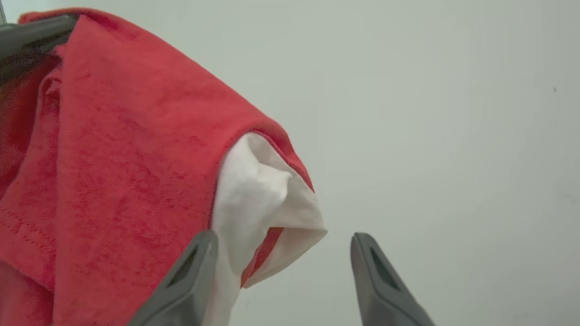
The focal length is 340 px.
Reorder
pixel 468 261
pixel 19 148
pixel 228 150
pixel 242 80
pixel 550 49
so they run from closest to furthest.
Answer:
pixel 228 150 < pixel 19 148 < pixel 550 49 < pixel 468 261 < pixel 242 80

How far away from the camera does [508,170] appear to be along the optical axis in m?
0.54

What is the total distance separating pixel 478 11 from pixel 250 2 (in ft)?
1.24

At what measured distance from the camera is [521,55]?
1.696ft

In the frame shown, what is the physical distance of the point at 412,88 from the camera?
0.58 metres

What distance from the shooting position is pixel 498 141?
1.777 feet

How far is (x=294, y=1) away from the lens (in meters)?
0.63

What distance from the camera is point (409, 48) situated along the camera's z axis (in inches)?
22.65

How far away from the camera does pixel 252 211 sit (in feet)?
0.45

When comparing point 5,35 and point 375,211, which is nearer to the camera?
point 5,35

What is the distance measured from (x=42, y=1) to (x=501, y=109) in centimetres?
96.0

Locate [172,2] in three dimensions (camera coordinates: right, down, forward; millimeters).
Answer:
(-234, -315, 726)

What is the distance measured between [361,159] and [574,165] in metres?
0.32

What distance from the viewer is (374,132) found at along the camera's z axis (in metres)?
0.61

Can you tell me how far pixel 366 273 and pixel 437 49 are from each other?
0.55 meters

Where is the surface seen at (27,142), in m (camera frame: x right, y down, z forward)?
(-0.131, -0.010, 0.170)

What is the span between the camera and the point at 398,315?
74mm

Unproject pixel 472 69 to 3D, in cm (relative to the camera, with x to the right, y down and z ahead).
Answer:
(27.8, -14.2, 54.4)

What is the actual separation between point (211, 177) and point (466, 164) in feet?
1.74

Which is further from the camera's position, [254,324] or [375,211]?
[254,324]

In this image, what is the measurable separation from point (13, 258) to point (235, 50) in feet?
1.98

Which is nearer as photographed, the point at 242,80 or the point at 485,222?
the point at 485,222

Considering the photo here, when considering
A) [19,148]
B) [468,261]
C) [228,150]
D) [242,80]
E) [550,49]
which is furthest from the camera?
[242,80]
